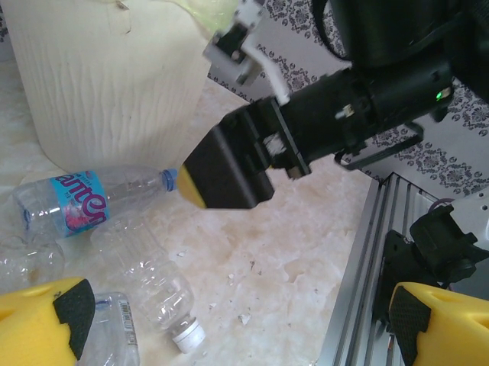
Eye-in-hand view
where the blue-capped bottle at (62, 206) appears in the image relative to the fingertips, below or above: above
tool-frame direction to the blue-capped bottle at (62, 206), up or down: down
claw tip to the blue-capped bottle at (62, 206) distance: 0.294 m
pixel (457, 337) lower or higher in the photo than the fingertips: lower
